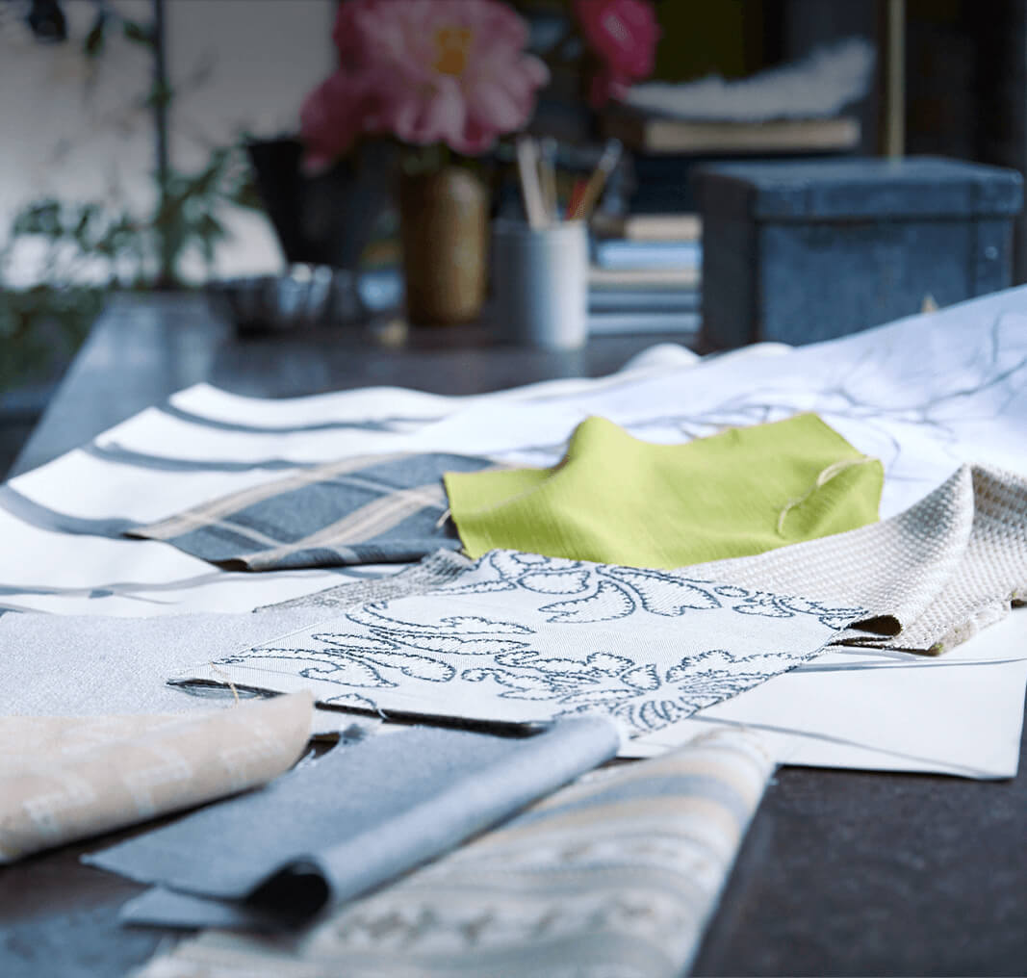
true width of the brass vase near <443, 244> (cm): 8.2
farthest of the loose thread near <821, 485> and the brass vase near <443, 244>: brass vase
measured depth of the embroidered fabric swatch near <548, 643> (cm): 90.7
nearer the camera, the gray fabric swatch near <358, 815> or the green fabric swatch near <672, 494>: gray fabric swatch
